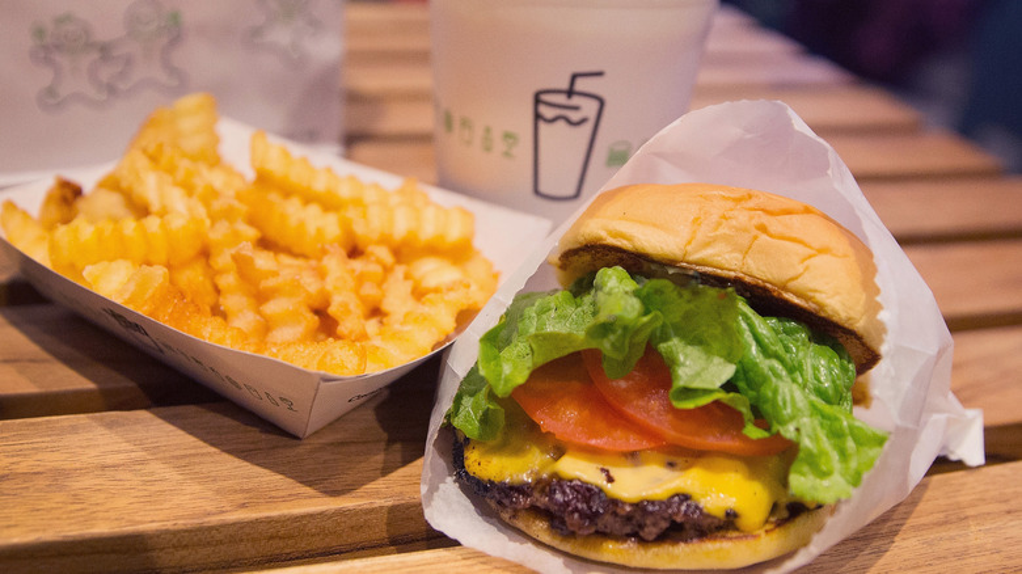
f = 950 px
Query: Can you measure the burger at [678, 380] to the melted cheese slice at [638, 473]?
A. 3.1 centimeters B. 1.9 centimeters
Result: A
Query: From the beef patty at [596, 507], how far is the bottom bun at [678, 549]?
A. 4.1 centimeters B. 2.7 centimeters
Result: B
Query: Measure the tomato slice at [670, 418] to the top bun at [737, 254], straight line.
A. 5.4 centimeters B. 11.4 centimeters C. 24.0 centimeters
Result: A
Query: Can you tell how far the tomato slice at [670, 418] is from the camera?
A. 44.0 centimeters B. 28.3 centimeters
Result: B
Query: Tell me the distance from the camera to the top bun at [737, 254].
A. 61.1 centimeters B. 29.0 centimeters
Result: B
Query: Camera distance of the beef patty at [596, 507]?
A. 7.4 centimeters B. 14.3 centimeters C. 27.4 centimeters D. 52.7 centimeters
Result: C
Query: Let me check the distance from the point at [374, 418] to the point at [509, 9].
A. 8.8 centimeters B. 16.3 centimeters
Result: B
